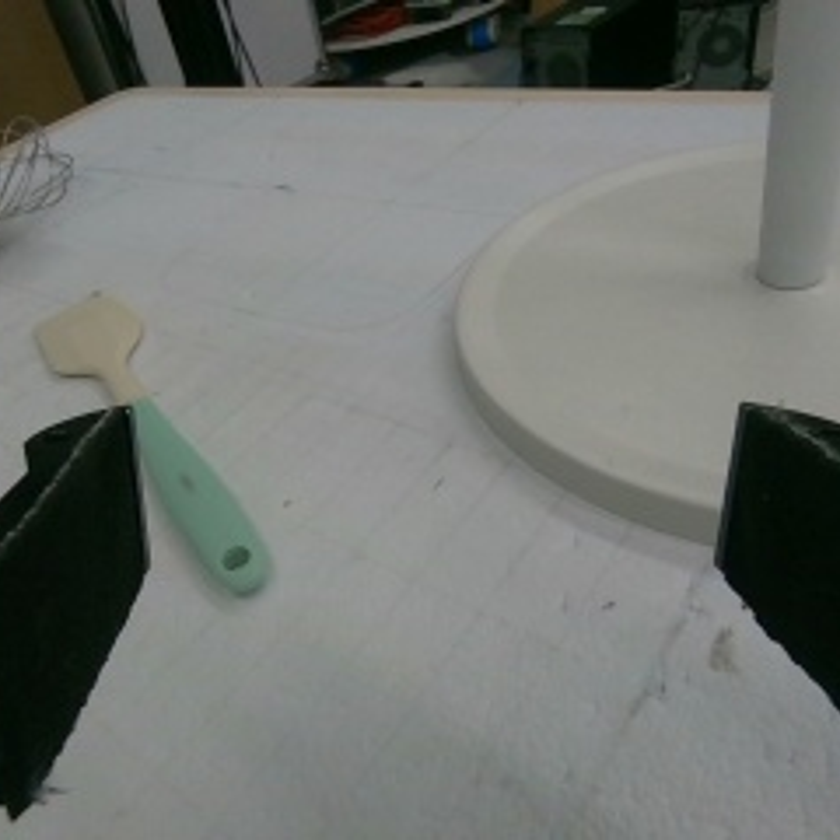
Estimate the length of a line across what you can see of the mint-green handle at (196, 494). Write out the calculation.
Physical size: about 1.8 cm
Edges: (168, 514), (221, 479)
Size in the image = sqrt((221 - 168)^2 + (514 - 479)^2) = 64 px
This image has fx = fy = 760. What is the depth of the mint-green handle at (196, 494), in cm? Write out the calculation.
Depth = focal length * physical size / size in the image = 760 * 1.8 / 64 = 21.4 cm
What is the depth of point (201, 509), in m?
0.218
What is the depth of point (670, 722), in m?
0.151
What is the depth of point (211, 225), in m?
0.399
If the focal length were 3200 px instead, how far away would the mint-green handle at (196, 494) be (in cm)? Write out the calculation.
Depth = focal length * physical size / size in the image = 3200 * 1.8 / 64 = 90.0 cm
